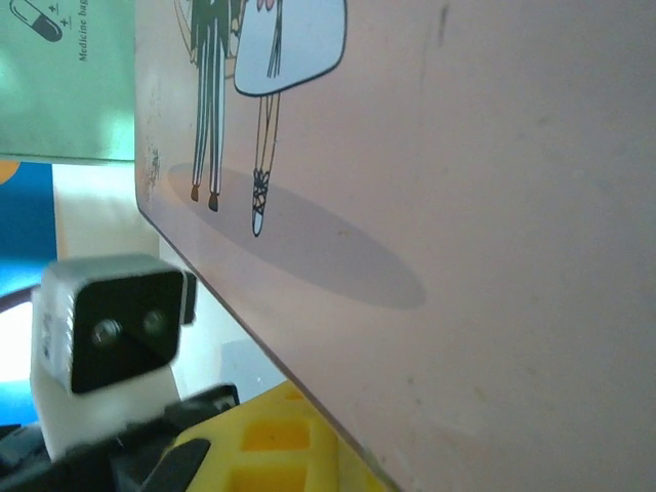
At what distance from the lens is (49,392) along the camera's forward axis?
13.3 cm

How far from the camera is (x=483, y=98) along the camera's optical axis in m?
0.04

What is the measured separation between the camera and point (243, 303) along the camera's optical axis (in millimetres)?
87

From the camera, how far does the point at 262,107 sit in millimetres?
77

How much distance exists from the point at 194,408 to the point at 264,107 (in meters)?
0.13

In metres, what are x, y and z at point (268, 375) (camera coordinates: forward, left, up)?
(0.273, 0.039, -0.088)

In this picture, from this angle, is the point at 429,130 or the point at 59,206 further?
the point at 59,206

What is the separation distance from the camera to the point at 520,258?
4.1cm

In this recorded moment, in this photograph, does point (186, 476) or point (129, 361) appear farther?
point (129, 361)

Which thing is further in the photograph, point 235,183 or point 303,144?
point 235,183

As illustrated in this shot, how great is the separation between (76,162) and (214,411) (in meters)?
0.37

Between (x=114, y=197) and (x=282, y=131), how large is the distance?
596 mm

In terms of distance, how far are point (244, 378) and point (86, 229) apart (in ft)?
1.34

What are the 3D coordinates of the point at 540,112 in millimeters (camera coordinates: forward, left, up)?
(39, -21, 13)

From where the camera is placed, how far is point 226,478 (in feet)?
0.18

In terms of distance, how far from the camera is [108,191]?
0.58 m

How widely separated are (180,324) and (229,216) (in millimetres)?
84

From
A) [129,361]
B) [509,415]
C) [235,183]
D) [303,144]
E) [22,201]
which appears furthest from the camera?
[22,201]

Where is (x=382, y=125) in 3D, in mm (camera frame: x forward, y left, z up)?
(54, -8, 16)

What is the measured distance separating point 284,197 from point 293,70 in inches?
0.85

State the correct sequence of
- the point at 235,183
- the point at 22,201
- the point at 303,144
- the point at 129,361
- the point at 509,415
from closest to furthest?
the point at 509,415 → the point at 303,144 → the point at 235,183 → the point at 129,361 → the point at 22,201

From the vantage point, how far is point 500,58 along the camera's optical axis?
0.04 m

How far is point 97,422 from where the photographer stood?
0.448ft
